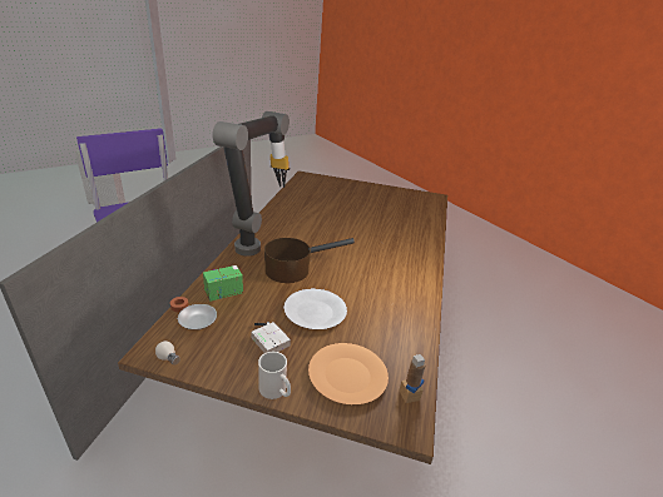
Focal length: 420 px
nearer to lens (the pot near [291, 253] / the mug near [273, 381]) = The mug
the pot near [291, 253] to the box near [271, 338] straight line = 48 centimeters
the box near [271, 338] distance from lens = 122 centimeters
closer to camera (point [270, 398] vs point [193, 316]) = Point [270, 398]
Euclidean point [270, 398]–the mug near [273, 381] = 7 centimeters
nearer item, point [213, 298] vs point [351, 396] = Point [351, 396]
point [308, 377] compared to point [100, 378], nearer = Point [308, 377]
